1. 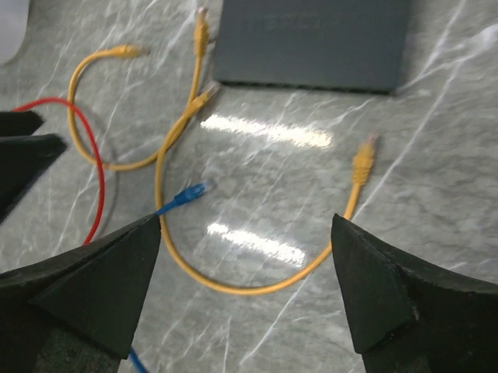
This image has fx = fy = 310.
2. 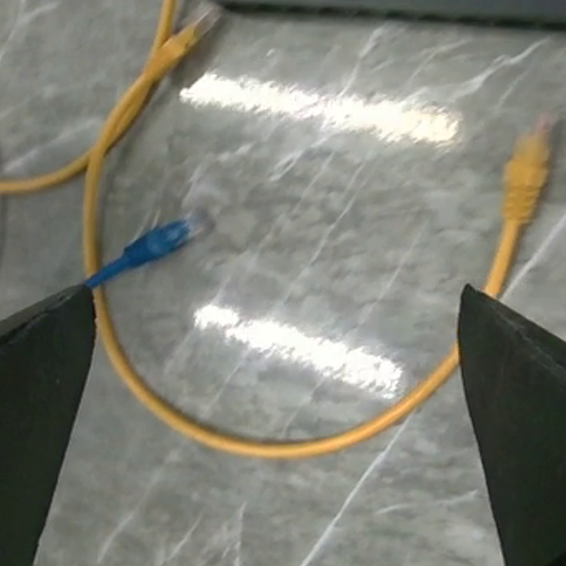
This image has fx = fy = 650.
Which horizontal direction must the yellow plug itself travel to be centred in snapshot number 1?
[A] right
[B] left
B

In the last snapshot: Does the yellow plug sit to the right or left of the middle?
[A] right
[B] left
A

